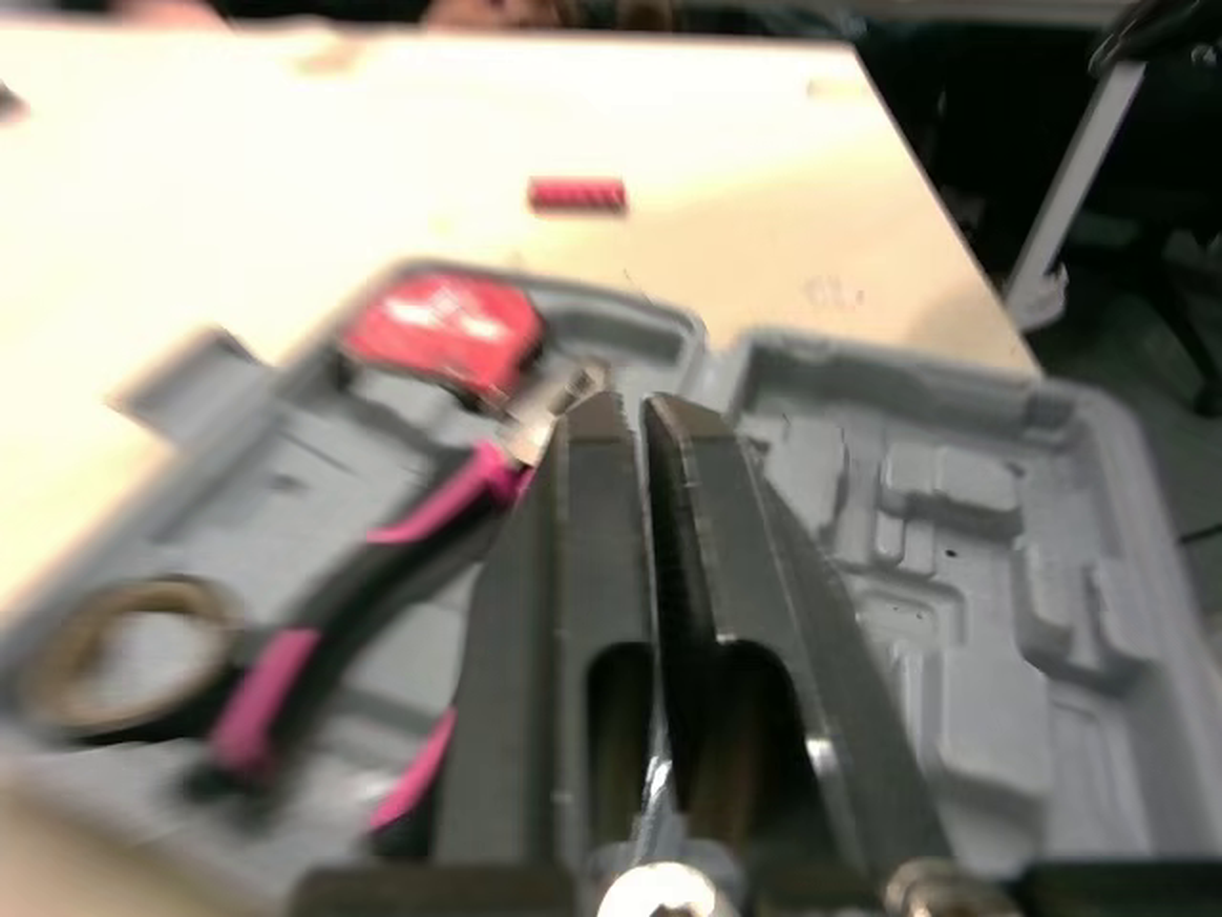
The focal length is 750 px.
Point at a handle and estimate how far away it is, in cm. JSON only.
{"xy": [478, 478], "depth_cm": 19.5}
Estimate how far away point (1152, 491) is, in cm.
19.1
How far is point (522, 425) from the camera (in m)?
0.21
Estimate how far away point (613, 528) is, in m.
0.07
